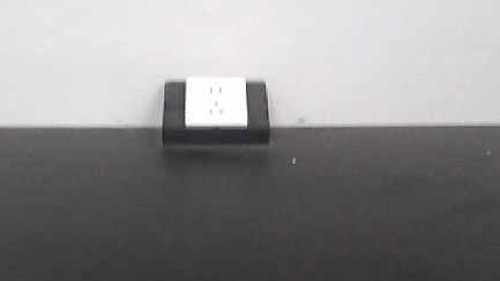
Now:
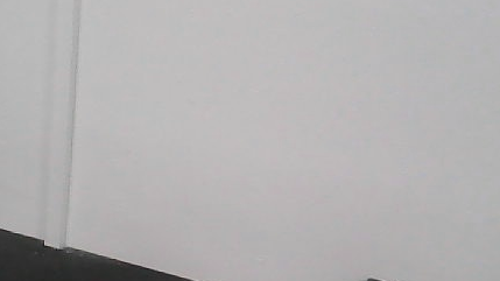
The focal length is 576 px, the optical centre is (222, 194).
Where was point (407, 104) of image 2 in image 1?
out of view
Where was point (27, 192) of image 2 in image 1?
out of view
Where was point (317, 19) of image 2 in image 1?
out of view
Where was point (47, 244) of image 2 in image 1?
out of view
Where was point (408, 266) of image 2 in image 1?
[193, 62]
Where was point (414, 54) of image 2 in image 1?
out of view
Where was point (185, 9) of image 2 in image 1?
out of view
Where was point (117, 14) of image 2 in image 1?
out of view
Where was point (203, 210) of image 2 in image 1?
[4, 56]
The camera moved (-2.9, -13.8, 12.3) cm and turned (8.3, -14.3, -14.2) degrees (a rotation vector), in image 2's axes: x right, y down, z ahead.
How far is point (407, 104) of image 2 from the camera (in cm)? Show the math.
Match in image 1: out of view, so can't triangulate
Estimated depth ≈ 66.7 cm
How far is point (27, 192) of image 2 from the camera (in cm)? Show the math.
Match in image 1: out of view, so can't triangulate
Estimated depth ≈ 84.0 cm
